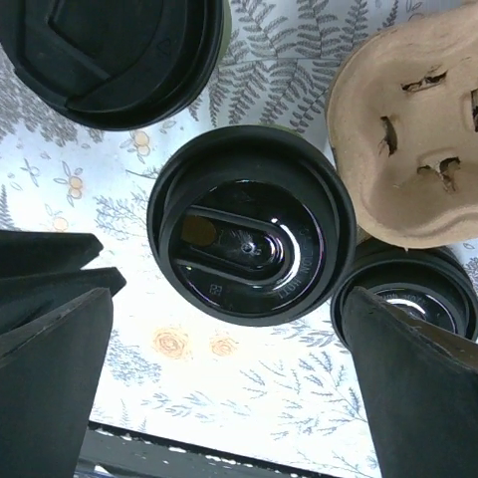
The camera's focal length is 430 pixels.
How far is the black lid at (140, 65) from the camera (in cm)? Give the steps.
Physical size: about 7.2 cm
Edges: (14, 65), (214, 65)
Size in pixels = 214 - 14 = 200 px
Distance = focal length * physical size / size in pixels = 430 * 7.2 / 200 = 15.5 cm
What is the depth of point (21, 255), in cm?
19.4
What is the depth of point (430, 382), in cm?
8.6
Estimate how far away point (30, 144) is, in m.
0.302
